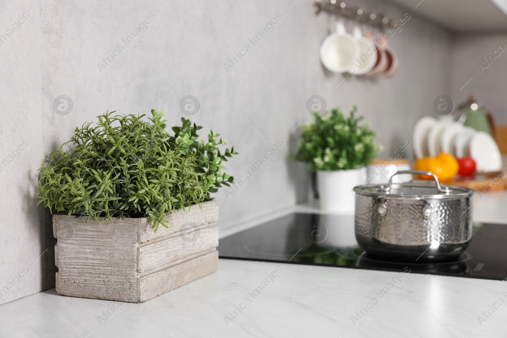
Operator: Is the gap between the camera and the stainless steel pot located at (413, 220) smaller than 2 m? Write 1 for yes and 0 for no.
Robot: 1
Operator: Need depth of the wooden crate planter from the camera. Give it in m.
Robot: The depth is 1.12 m.
Operator: Need the closer of the pot lid located at (414, 188) and the white flower pot located at (339, 188) to the camera.
Robot: The pot lid, I think.
Operator: Tell me: point (168, 195) or point (270, 147), which is nearer the camera?
Robot: Looks like point (168, 195).
Operator: Based on this photo, what's the distance between the wooden crate planter located at (135, 254) and the stainless steel pot located at (413, 220)? Give it in m.
Robot: Around 0.44 m.
